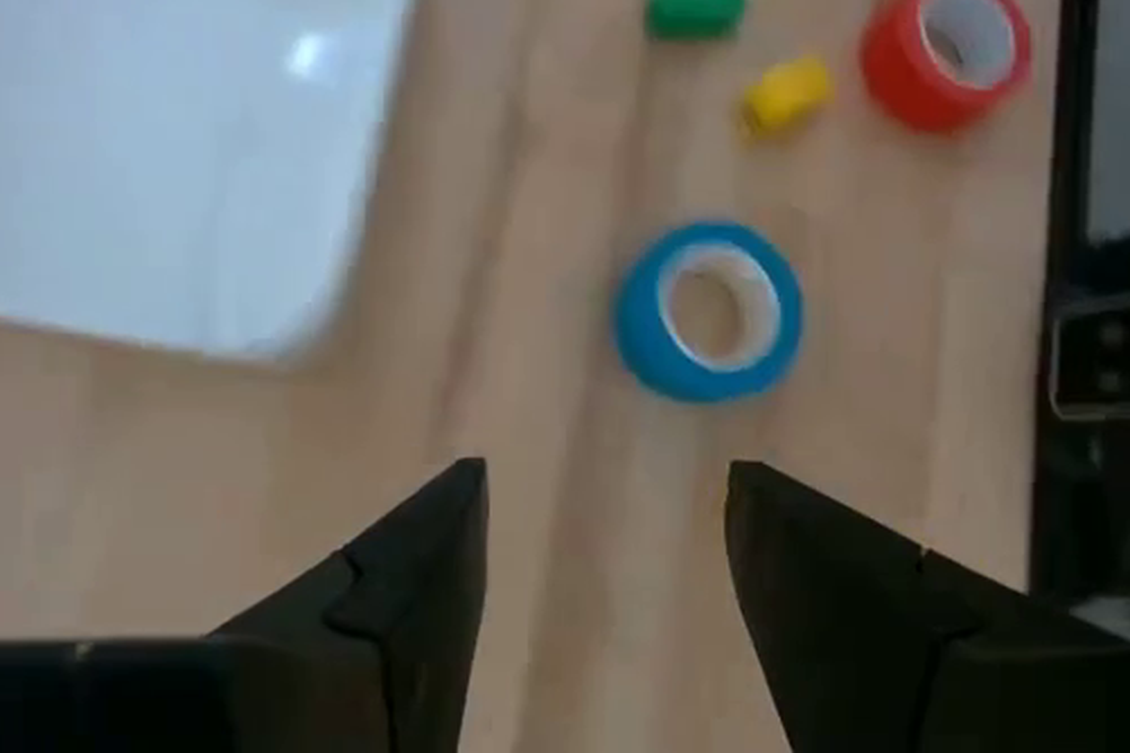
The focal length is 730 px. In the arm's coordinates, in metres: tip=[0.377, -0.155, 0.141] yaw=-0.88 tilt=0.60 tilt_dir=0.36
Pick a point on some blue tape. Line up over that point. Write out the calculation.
Blue tape: pixel (711, 312)
Going straight down, the gripper lands at: (473, 501)
Offset right in the picture ≈ 0.087 m
Offset up in the picture ≈ 0.069 m
Picture right, in the arm's axes = (cos(yaw), sin(yaw)) = (cos(-0.88), sin(-0.88)) = (0.637, -0.771)
Picture up, in the arm's axes = (-sin(yaw), cos(yaw)) = (0.771, 0.637)
Move = offset right × picture right + offset up × picture up = 0.087 × (0.637, -0.771) + 0.069 × (0.771, 0.637) = (0.109, -0.023) m
Goal = tip + move = (0.377, -0.155) + (0.109, -0.023) = (0.486, -0.178) m
Distance to move = √(0.109² + (-0.023)²) = 0.111 m
Lined up before moving (within 0.02 m)? 0.111 ≥ 0.02, so no
